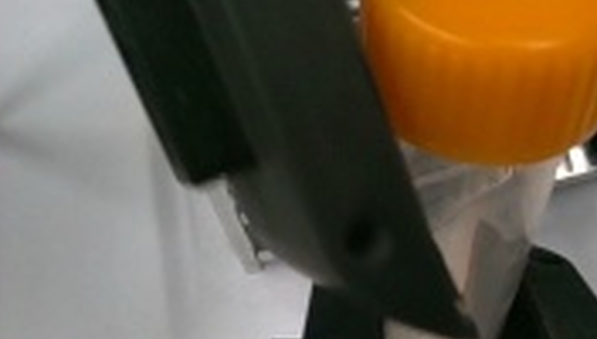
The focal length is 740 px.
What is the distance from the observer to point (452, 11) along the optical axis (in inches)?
1.85

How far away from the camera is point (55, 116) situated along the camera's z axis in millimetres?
356

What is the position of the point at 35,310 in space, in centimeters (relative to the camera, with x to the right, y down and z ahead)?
(-10.5, 5.7, 30.1)

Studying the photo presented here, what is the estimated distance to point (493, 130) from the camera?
0.046m

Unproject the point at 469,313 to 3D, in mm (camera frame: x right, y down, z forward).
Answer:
(18, 15, 77)

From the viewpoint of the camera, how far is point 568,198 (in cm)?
29.3

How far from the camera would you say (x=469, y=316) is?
0.077 meters

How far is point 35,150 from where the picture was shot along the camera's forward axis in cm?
34.7

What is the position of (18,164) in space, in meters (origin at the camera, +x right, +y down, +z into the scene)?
(-0.124, -0.001, 0.343)

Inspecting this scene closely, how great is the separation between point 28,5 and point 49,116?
7.7 cm

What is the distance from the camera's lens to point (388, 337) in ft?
0.287

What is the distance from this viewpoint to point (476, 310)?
0.077 metres

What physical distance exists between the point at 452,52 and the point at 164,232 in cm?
27.6

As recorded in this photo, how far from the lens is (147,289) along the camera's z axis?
29.9 cm
